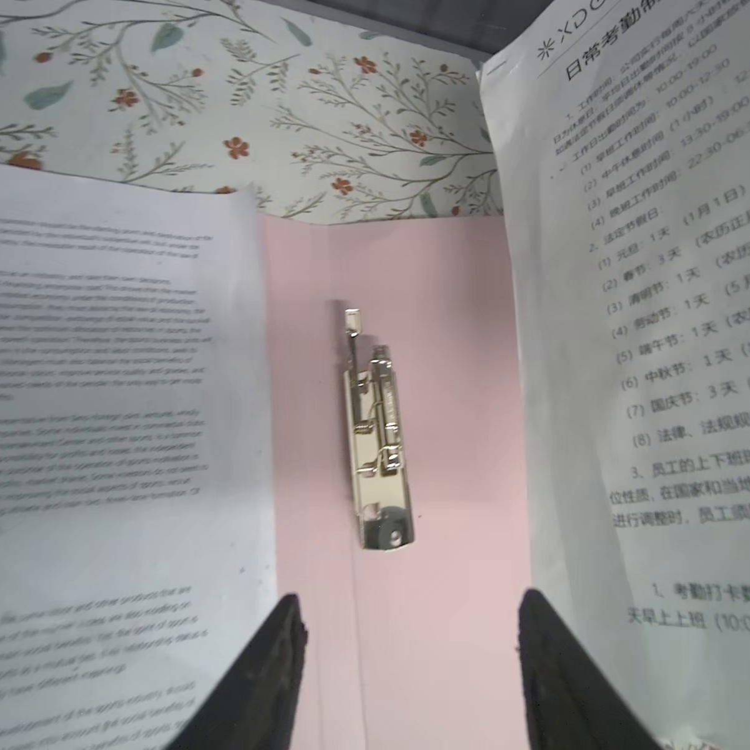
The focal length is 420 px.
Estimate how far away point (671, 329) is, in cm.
12.1
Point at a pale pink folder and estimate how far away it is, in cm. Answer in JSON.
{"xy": [411, 680], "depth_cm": 22.1}
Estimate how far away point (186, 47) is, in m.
0.30
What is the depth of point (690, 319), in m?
0.12
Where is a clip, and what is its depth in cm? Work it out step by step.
Pixel: (374, 415)
Edges: (348, 431), (400, 425)
Apparent size = sqrt((400 - 348)**2 + (431 - 425)**2) = 52 px
Physical size ~ 3.1 cm
Depth = focal length * physical size / apparent size = 420 * 3.1 / 52 = 25.0 cm
